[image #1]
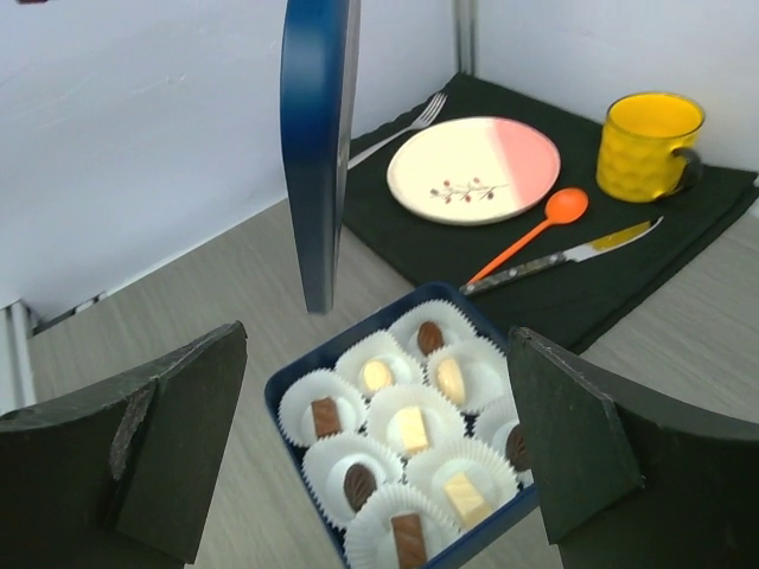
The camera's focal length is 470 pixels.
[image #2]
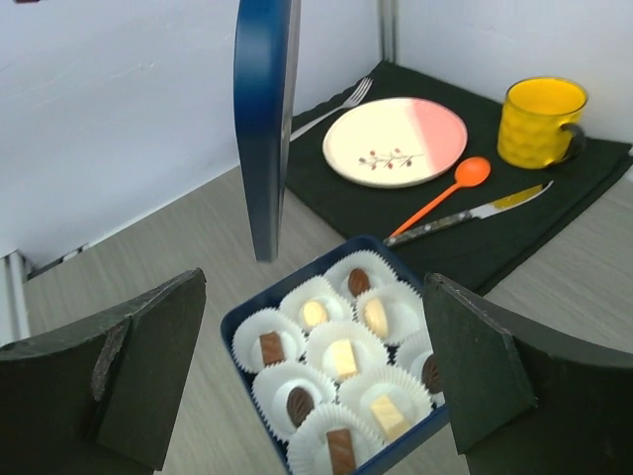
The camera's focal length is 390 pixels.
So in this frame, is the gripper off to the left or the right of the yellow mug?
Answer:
Left
